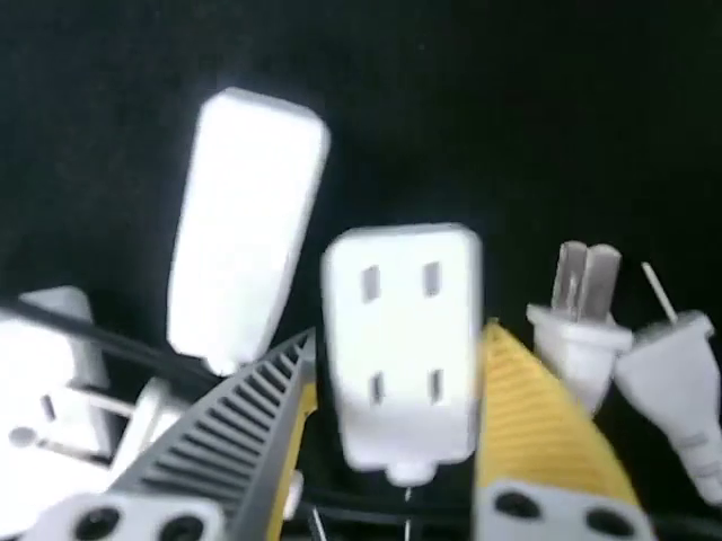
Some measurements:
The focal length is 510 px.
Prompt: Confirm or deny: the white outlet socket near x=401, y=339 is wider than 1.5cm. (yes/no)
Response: Yes.

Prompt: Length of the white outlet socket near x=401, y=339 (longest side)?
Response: 5.6cm.

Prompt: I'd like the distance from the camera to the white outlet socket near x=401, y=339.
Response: 10.2cm.

